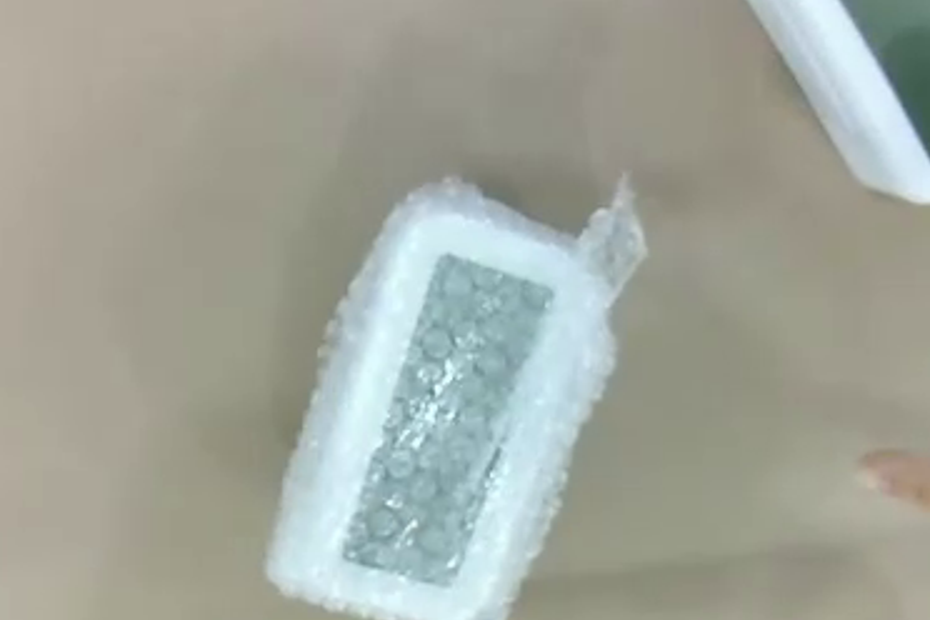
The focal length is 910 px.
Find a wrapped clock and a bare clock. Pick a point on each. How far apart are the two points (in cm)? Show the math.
Wrapped clock: at (443, 416), depth ≈ 29.9 cm
Bare clock: at (876, 6), depth ≈ 26.9 cm
Difference in the image plane ≈ 20.3 cm
Depth difference = 29.9 - 26.9 = 3.0 cm
Straight-line distance = √(difference in the image plane² + depth difference²) = √(20.3² + 3.0²) = 20.5 cm
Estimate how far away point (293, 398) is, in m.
0.362
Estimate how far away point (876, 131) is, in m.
0.282
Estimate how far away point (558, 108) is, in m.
0.326
